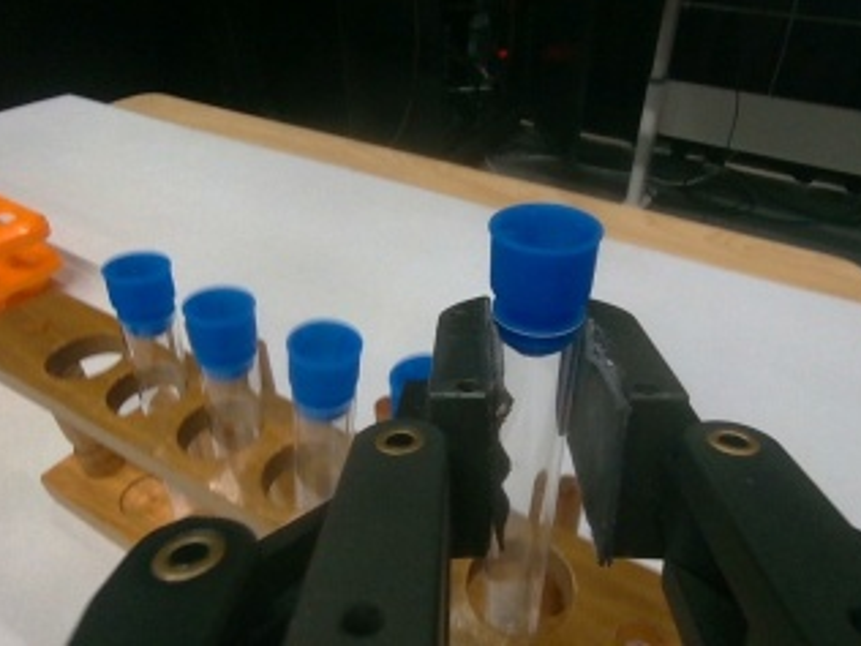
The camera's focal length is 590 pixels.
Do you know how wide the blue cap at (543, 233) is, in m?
approximately 0.012 metres
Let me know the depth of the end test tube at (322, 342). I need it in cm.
approximately 13.3 centimetres
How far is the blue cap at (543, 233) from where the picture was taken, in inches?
approximately 2.9 inches
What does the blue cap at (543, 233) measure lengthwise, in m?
approximately 0.018 metres
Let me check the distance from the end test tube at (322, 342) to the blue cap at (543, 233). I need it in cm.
approximately 7.5 centimetres
